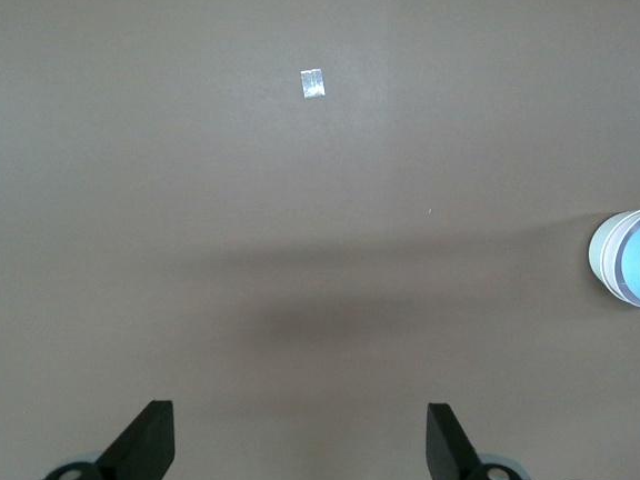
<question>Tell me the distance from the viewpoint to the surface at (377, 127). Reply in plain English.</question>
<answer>Seen from the camera, the surface at (377, 127) lies at a depth of 515 millimeters.</answer>
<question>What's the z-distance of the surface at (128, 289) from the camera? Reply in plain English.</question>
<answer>From where the picture was taken, the surface at (128, 289) is about 560 millimeters away.</answer>
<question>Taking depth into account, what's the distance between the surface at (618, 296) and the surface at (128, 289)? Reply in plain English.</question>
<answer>The real-world distance between the surface at (618, 296) and the surface at (128, 289) is approximately 614 millimeters.</answer>
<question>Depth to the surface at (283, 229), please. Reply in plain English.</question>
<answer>The surface at (283, 229) has a depth from the camera of 541 millimeters.</answer>
